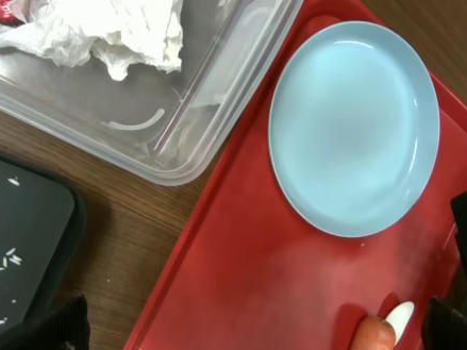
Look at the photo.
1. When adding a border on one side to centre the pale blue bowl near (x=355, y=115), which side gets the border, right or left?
Right.
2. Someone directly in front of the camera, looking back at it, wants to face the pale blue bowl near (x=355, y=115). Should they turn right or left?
Left.
